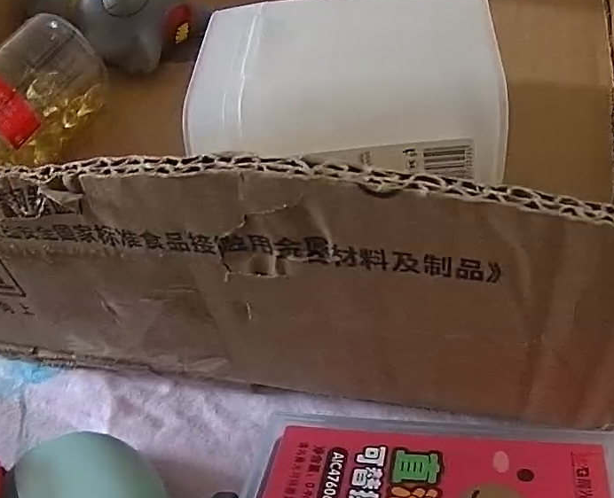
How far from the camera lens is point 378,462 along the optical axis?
12.8 centimetres

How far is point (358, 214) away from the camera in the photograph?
0.11 m

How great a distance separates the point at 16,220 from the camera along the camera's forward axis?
0.14 m

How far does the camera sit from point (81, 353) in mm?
182

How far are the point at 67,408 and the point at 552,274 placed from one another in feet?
0.46

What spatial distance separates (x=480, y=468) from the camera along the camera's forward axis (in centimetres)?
12.2

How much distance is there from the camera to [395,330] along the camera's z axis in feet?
0.43

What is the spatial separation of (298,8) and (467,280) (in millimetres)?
111

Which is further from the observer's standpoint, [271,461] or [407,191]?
[271,461]

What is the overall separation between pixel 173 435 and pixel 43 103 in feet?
0.38

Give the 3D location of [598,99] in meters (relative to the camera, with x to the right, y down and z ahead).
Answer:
(0.099, -0.055, 0.212)

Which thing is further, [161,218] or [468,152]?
[468,152]

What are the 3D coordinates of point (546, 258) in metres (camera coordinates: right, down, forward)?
(0.040, 0.001, 0.105)

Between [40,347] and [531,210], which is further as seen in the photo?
[40,347]

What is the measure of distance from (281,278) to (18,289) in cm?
7.8

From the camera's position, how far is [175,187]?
11.6 cm

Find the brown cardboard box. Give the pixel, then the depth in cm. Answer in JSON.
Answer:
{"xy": [283, 270], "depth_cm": 12.8}

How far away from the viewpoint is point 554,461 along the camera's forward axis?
0.393 ft
